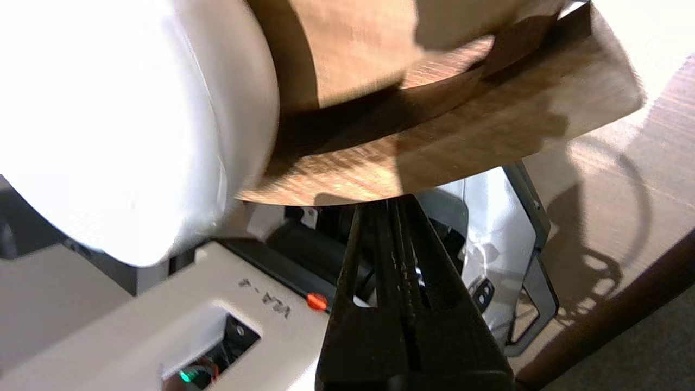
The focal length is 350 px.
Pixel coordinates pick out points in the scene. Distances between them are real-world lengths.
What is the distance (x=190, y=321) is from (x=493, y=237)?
1.254 ft

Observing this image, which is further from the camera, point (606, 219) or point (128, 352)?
point (606, 219)

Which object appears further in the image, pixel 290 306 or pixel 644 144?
pixel 644 144

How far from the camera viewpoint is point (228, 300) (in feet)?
1.12

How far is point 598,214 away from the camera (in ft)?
2.01

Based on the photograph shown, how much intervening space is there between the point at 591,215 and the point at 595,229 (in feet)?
0.09

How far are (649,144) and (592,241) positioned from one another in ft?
0.65

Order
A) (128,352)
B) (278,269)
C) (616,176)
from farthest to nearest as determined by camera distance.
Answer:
(616,176) > (278,269) > (128,352)

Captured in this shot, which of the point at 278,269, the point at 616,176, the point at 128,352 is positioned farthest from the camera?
the point at 616,176

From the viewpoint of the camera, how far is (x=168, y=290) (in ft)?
1.08

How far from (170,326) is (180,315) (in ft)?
0.05

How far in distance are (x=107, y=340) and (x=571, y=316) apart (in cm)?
79.7

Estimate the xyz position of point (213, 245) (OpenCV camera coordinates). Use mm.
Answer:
(-157, 55, 407)

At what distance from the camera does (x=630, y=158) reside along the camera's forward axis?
0.55 m

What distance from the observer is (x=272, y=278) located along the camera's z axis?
1.288ft

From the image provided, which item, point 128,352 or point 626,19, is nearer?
point 128,352

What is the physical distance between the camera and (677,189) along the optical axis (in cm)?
52.6

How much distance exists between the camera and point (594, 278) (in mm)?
667

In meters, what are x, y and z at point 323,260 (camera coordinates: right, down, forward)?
(-0.035, 0.086, 0.481)

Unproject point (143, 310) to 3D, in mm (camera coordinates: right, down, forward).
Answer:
(-177, 98, 302)

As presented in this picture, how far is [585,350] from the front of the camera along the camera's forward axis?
2.380ft

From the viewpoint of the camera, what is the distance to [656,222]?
565mm

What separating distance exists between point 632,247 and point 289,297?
0.61 meters
